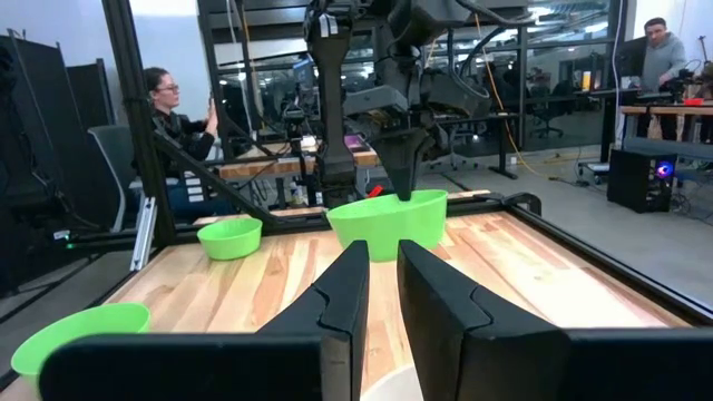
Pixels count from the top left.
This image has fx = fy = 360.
1. Distance of the green bowl at <382, 221> from the gripper fingertips in cm?
18.7
